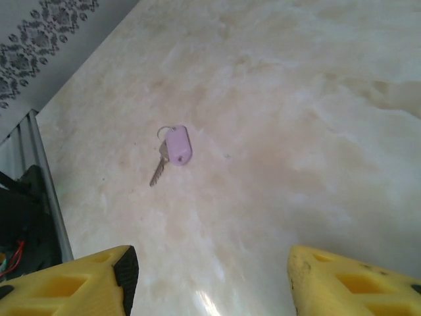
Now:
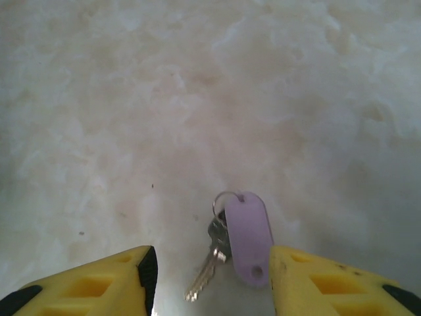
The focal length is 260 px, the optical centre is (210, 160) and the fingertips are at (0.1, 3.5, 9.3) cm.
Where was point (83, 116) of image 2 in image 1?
[101, 127]
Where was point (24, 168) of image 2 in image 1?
[76, 163]
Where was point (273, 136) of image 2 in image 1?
[191, 94]
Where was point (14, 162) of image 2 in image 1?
[71, 162]
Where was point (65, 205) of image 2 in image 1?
[96, 170]
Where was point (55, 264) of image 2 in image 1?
[92, 198]
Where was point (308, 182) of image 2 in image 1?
[208, 108]
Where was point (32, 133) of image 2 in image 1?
[78, 146]
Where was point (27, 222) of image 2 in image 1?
[79, 185]
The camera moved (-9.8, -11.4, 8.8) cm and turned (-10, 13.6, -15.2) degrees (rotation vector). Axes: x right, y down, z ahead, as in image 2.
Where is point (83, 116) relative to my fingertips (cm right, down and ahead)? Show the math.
Match in image 1: (101, 127)
Lens distortion: small
With the camera's turn undone = (101, 127) rotated by (10, -13.6, 15.2) degrees = (33, 28)
Disparity in y = 28 − 116 = -88 px
Pixels from centre = 28 − 160 = -132 px
Depth = (focal length × move down − pixels from centre × move ahead) / disparity = (260 × (-11.4) − (-132) × 8.8) / (-88) = (-2964 − (-1161.6)) / (-88) = -1802.4 / (-88) = 20.5 cm
Right of the camera ≈ -10.2 cm
Down from the camera ≈ -3.5 cm
Offset = (right, down, depth) − fingertips = (-10.2, -3.5, 20.5) − (0.1, 3.5, 9.3) = (-10.3, -7.0, 11.2) cm
If I closed now, would that point be between the fingertips? no
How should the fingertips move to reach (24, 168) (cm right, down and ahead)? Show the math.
Match in image 1: (76, 163)
Lens distortion: small
With the camera's turn undone = (76, 163) rotated by (10, -13.6, 15.2) degrees = (-8, 62)
Disparity in y = 62 − 168 = -106 px
Pixels from centre = 62 − 160 = -98 px
Depth = (focal length × move down − pixels from centre × move ahead) / disparity = (260 × (-11.4) − (-98) × 8.8) / (-106) = (-2964 − (-862.4)) / (-106) = -2101.6 / (-106) = 19.8 cm
Right of the camera ≈ -14.4 cm
Down from the camera ≈ 0.6 cm
Offset = (right, down, depth) − fingertips = (-14.4, 0.6, 19.8) − (0.1, 3.5, 9.3) = (-14.5, -2.9, 10.5) cm
If I closed now, would that point be between the fingertips? no
